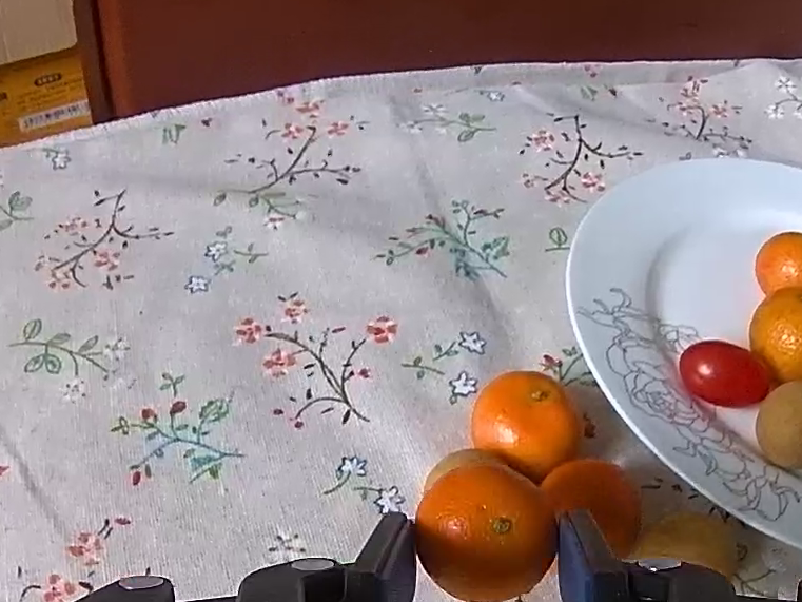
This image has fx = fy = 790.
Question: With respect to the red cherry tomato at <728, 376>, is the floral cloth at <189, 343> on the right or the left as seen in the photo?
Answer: left

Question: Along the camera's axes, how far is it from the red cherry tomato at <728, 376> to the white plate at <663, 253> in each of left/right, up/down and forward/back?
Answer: left by 0.9 cm, up by 4.5 cm and forward by 5.7 cm

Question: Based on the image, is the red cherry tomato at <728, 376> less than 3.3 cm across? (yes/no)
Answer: yes

